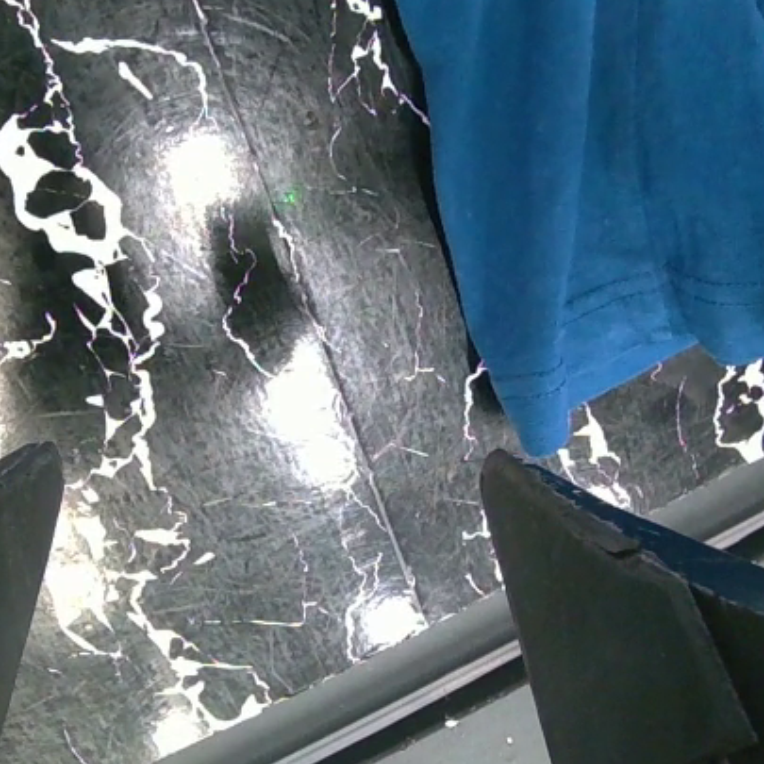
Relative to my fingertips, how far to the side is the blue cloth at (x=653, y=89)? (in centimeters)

10 cm right or so.

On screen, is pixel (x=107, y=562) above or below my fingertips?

In the photo, pixel (x=107, y=562) is below the fingertips.

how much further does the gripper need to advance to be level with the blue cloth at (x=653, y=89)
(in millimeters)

108 mm forward.

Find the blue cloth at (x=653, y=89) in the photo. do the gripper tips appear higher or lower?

The gripper tips are lower in the photo.

